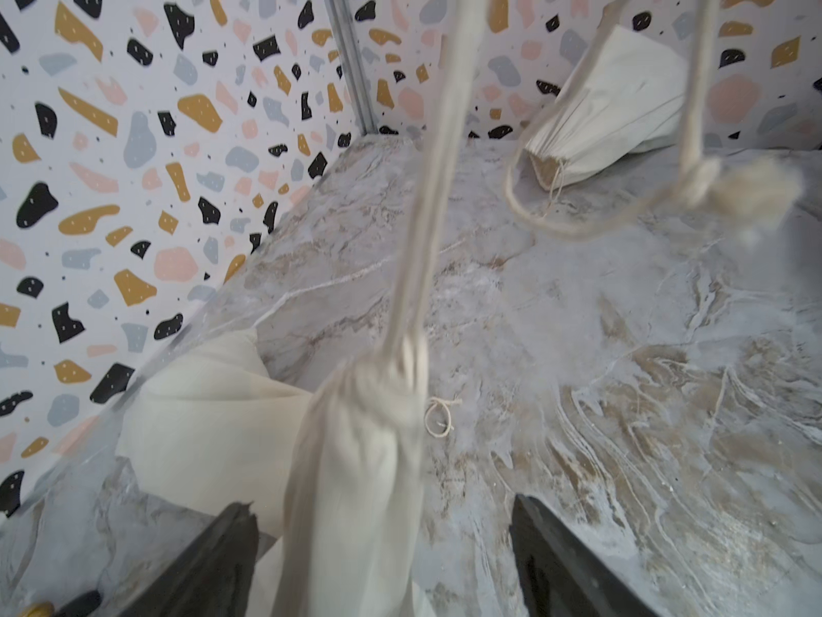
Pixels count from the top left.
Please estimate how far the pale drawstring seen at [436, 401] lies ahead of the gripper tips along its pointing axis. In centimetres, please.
For the fingertips to be even with the pale drawstring seen at [436, 401], the arm must advance 21.8cm.
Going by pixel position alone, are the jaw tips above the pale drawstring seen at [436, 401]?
No.
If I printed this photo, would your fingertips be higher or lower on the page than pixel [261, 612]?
In the photo, the fingertips appear higher than pixel [261, 612].
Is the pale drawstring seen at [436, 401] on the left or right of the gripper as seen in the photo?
To line up with the pale drawstring seen at [436, 401], the gripper must shift right.
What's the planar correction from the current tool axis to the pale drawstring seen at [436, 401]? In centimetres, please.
In the gripper frame, pointing the fingers straight at the pale drawstring seen at [436, 401] calls for a shift of 5.4cm right and 14.1cm down.
